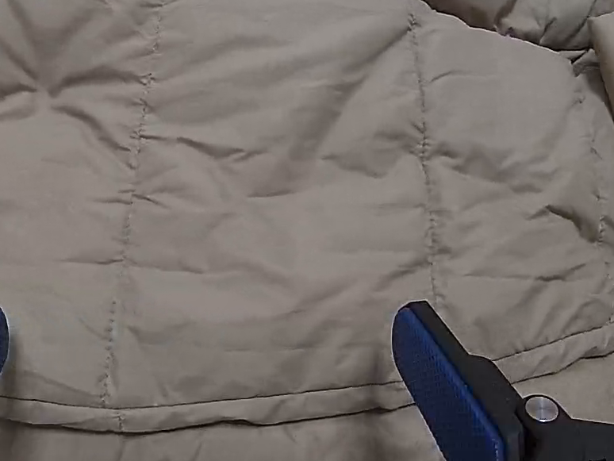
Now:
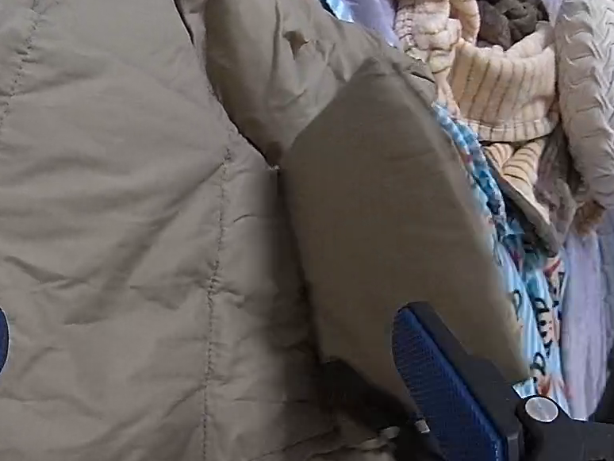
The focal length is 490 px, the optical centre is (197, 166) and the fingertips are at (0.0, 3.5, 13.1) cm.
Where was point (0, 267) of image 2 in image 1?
[173, 150]
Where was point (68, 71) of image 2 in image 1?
out of view
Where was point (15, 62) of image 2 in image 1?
out of view
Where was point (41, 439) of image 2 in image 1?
[221, 311]
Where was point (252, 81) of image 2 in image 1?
out of view
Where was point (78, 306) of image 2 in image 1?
[261, 178]
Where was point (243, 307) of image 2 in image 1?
[465, 170]
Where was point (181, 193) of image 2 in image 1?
[363, 57]
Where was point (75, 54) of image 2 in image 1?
out of view
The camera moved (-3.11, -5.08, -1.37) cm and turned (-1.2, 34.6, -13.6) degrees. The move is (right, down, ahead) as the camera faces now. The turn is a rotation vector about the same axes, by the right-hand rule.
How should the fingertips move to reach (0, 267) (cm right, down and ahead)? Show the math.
In image 1: (173, 150)
Lens distortion: significant, but it mostly cancels in the depth
With the camera's turn undone = (173, 150) rotated by (1.2, -34.6, 13.6) degrees = (-166, 86)
Parallax in y = 86 - 267 = -181 px
Pixels from centre = 86 - 166 = -80 px
Depth = (focal length * move down - pixels from centre * move ahead) / parallax = (490 * (-5.08) - (-80) * (-1.37)) / (-181) = (-2489.2 - 109.6) / (-181) = -2598.8 / (-181) = 14.4 cm
Right of the camera ~ -6.3 cm
Down from the camera ~ 3.2 cm
Offset = (right, down, depth) - fingertips = (-6.3, 3.2, 14.4) - (0.0, 3.5, 13.1) = (-6.3, -0.3, 1.3) cm
Between the fingers? no
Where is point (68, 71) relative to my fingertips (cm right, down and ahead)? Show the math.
In image 1: out of view, so can't triangulate
Depth ~ 16.1 cm
Right of the camera ~ -4.4 cm
Down from the camera ~ -3.2 cm
Offset = (right, down, depth) - fingertips = (-4.4, -3.2, 16.1) - (0.0, 3.5, 13.1) = (-4.4, -6.7, 3.0) cm
Between the fingers? no
